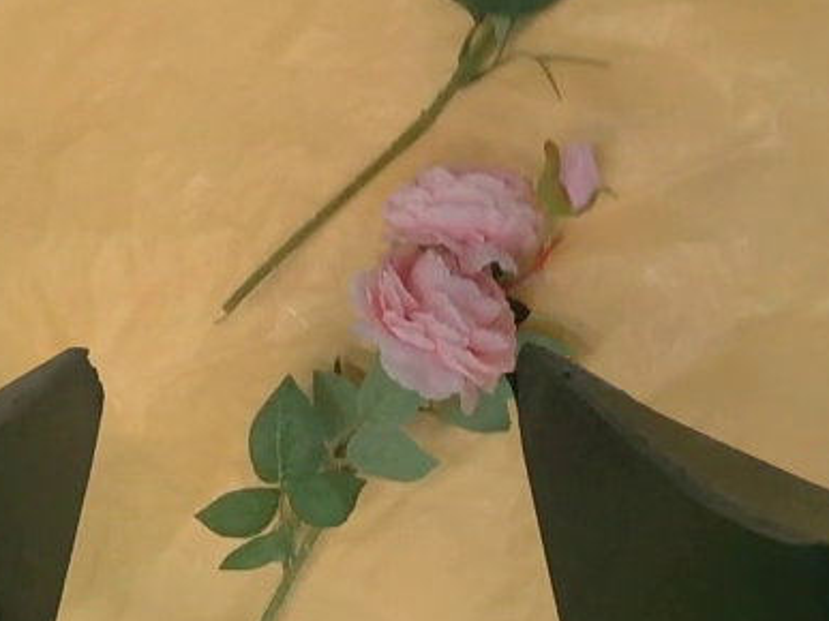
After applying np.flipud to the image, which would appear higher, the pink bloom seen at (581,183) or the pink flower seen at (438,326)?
the pink flower
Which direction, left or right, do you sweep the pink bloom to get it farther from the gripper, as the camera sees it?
right
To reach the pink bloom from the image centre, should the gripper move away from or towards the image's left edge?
away from
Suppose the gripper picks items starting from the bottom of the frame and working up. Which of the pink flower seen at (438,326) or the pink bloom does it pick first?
the pink flower
